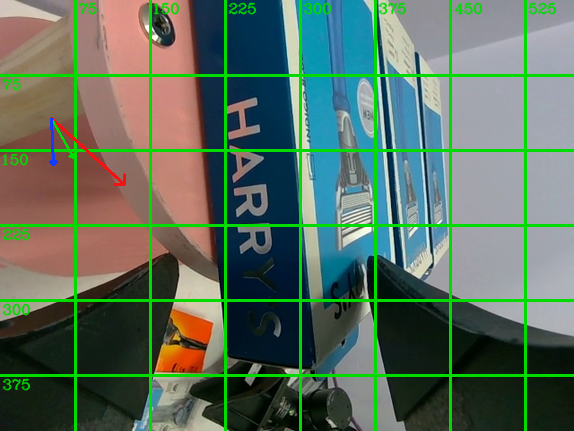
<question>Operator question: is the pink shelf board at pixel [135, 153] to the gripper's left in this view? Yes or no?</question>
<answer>yes</answer>
